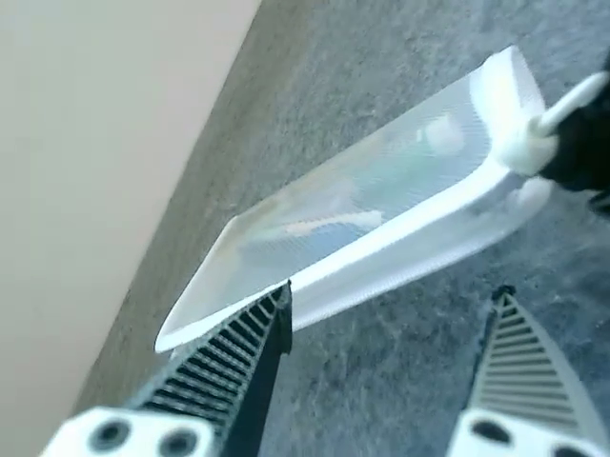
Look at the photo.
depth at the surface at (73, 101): 40.7 cm.
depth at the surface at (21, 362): 43.5 cm.
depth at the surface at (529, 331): 10.2 cm.
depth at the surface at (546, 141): 9.7 cm.
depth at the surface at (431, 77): 25.3 cm.
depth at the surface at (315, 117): 33.7 cm.
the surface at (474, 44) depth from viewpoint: 23.7 cm.
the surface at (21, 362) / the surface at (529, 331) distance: 48.7 cm.
